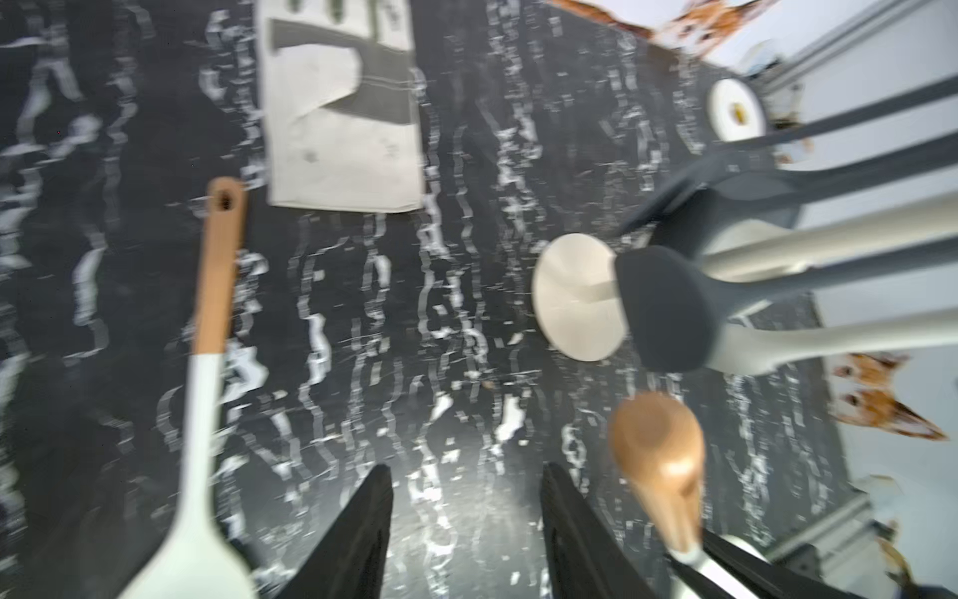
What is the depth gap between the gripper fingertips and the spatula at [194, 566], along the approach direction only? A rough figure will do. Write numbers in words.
Fifty-six millimetres.
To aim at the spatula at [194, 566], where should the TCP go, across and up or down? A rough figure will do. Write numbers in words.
Left one hundred seventy-eight millimetres, down one hundred sixty millimetres.
